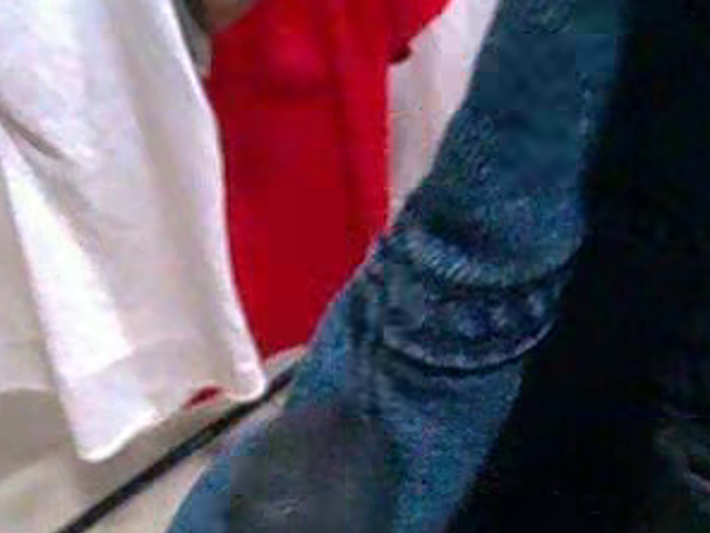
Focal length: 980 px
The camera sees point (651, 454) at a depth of 8.6 centimetres.
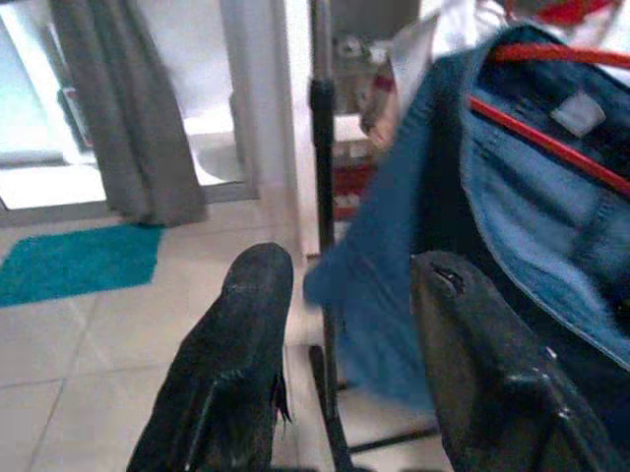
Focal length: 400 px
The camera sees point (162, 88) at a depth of 106.4 centimetres.
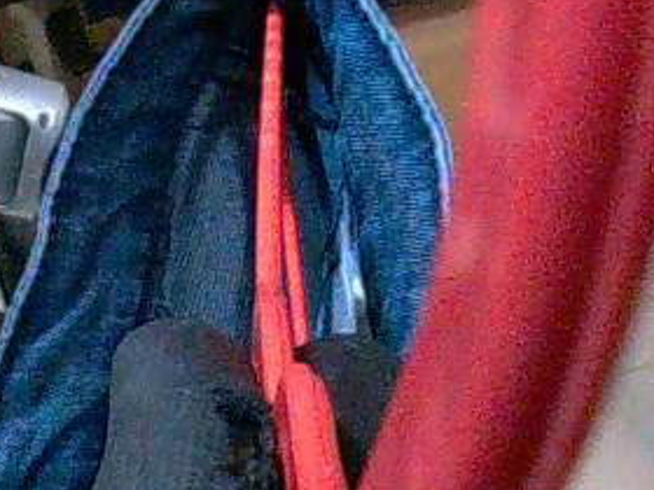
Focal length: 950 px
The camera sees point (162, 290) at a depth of 18.4 centimetres.
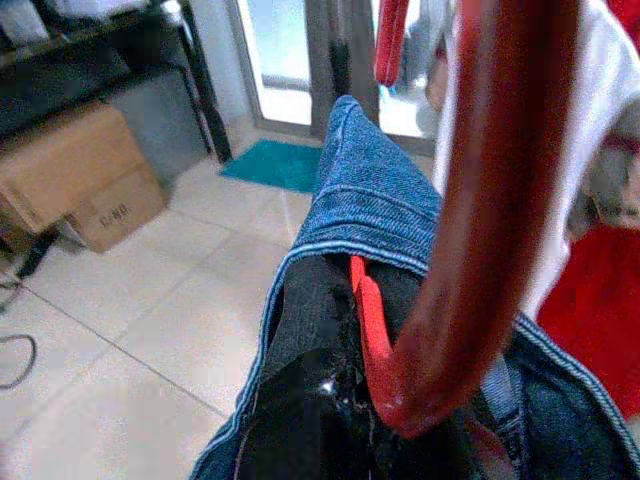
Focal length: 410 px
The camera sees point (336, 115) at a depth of 16.1 centimetres.
